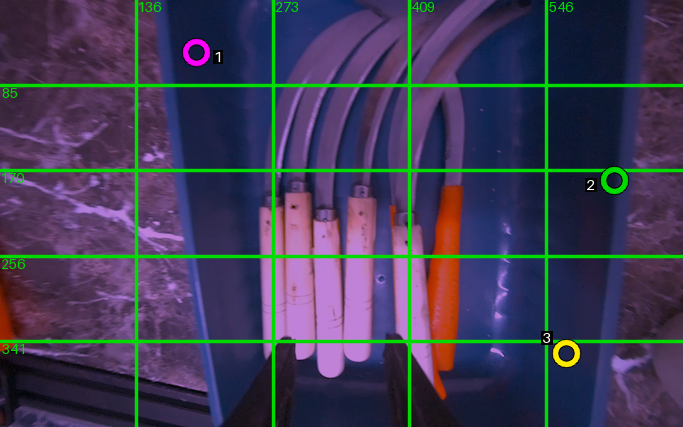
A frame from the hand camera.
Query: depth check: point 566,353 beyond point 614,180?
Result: yes
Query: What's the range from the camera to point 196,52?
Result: Point 196,52 is at a depth of 15.2 centimeters.
